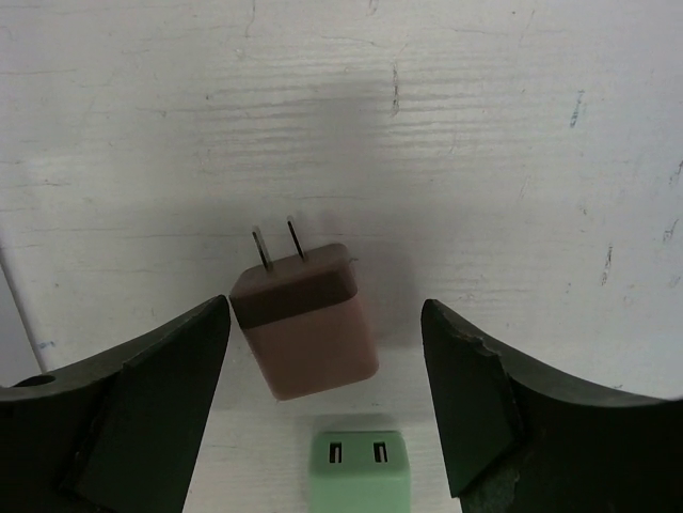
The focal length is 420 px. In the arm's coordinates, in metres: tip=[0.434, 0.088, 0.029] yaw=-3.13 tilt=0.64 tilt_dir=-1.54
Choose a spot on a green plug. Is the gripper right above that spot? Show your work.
Green plug: pixel (359, 472)
Going straight down, the gripper lands at: (324, 309)
Offset right in the image ≈ 0.014 m
Offset up in the image ≈ -0.064 m
Image right, in the arm's axes = (cos(yaw), sin(yaw)) = (cos(-3.13), sin(-3.13)) = (-1.000, -0.012)
Image up, in the arm's axes = (-sin(yaw), cos(yaw)) = (0.012, -1.000)
Move = offset right × image right + offset up × image up = 0.014 × (-1.000, -0.012) + (-0.064) × (0.012, -1.000) = (-0.015, 0.064) m
Goal = tip + move = (0.434, 0.088) + (-0.015, 0.064) = (0.419, 0.152) m
Distance to move = √((-0.015)² + 0.064²) = 0.066 m
Lined up (within 0.02 m)? 0.066 ≥ 0.02, so no
